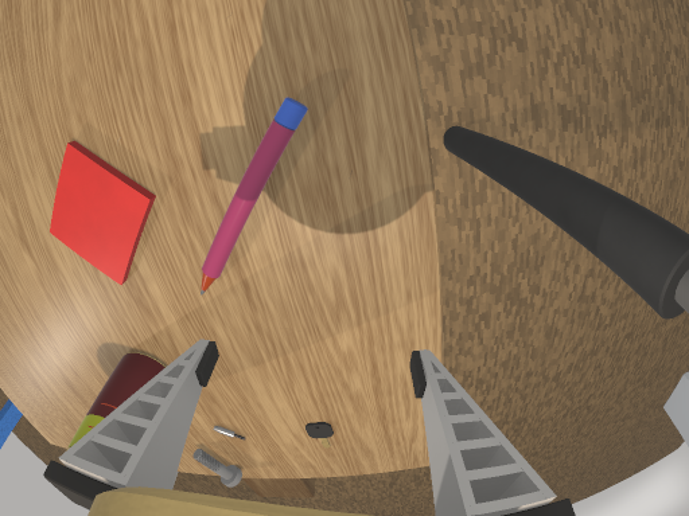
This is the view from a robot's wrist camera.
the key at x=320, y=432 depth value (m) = 0.312
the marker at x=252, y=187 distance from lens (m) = 0.185
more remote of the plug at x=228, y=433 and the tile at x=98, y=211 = plug
